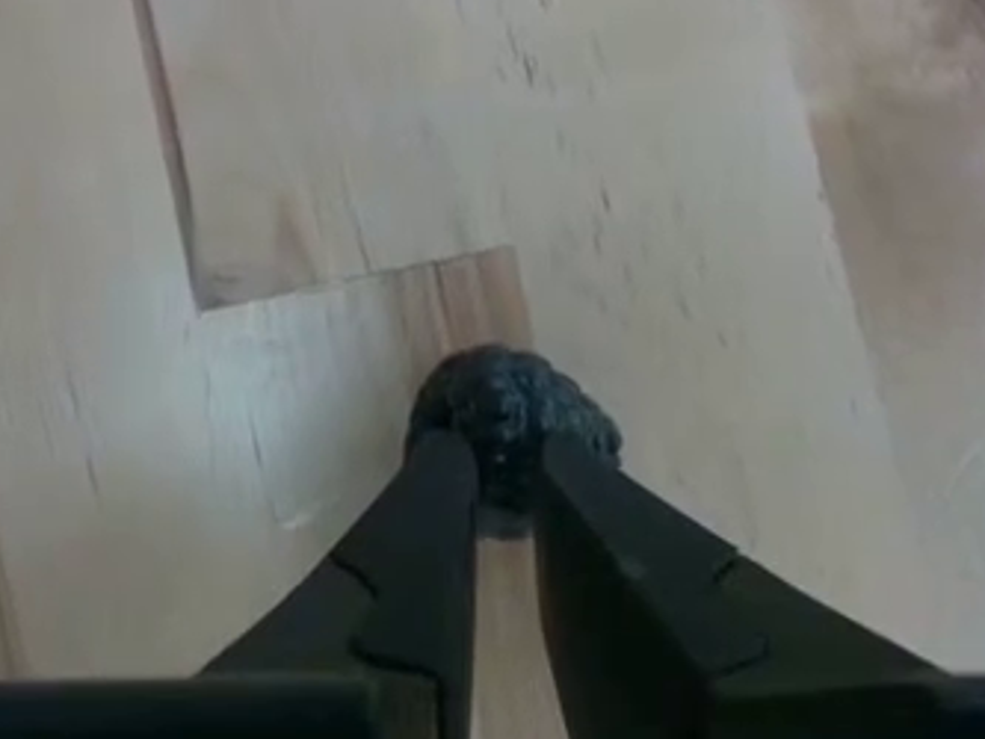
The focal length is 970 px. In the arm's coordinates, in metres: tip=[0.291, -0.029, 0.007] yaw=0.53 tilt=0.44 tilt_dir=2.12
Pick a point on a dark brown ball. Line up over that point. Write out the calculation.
Dark brown ball: pixel (510, 415)
Spot straight below the gripper: (515, 461)
Error right in the image ≈ -0.002 m
Error up in the image ≈ 0.007 m
Image right, in the arm's axes = (cos(yaw), sin(yaw)) = (cos(0.53), sin(0.53)) = (0.863, 0.506)
Image up, in the arm's axes = (-sin(yaw), cos(yaw)) = (-0.506, 0.863)
Move = error right · image right + error up · image up = -0.002 · (0.863, 0.506) + 0.007 · (-0.506, 0.863) = (-0.005, 0.005) m
Target = tip + move = (0.291, -0.029) + (-0.005, 0.005) = (0.286, -0.024) m
Length of the move = √((-0.005)² + 0.005²) = 0.007 m
Lined up already (within 0.02 m)? 0.007 < 0.02, so yes
